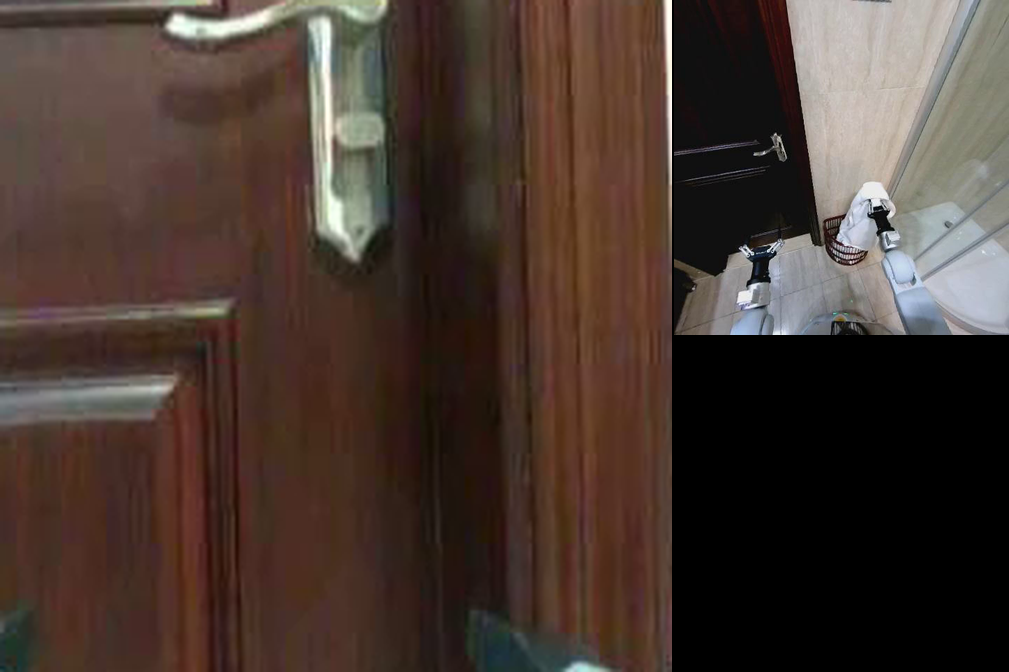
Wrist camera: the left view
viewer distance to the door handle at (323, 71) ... 519 millimetres.
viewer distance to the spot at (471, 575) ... 495 millimetres.
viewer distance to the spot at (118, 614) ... 509 millimetres.
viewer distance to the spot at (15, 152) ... 494 millimetres.
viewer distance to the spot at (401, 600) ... 542 millimetres.
